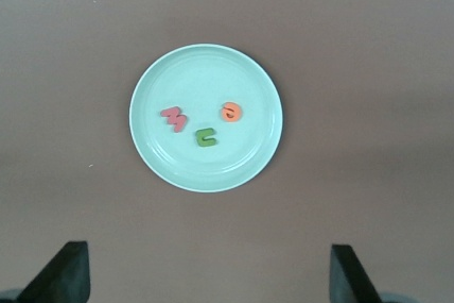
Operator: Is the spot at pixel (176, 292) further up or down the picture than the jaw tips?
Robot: down
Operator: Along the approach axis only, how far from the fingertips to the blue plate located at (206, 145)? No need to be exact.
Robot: 39 centimeters
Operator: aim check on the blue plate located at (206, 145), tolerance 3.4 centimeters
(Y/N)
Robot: N
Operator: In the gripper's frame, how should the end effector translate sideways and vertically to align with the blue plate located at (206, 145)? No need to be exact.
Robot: left: 3 centimeters and down: 4 centimeters
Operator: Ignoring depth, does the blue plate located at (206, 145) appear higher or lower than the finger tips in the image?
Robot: higher
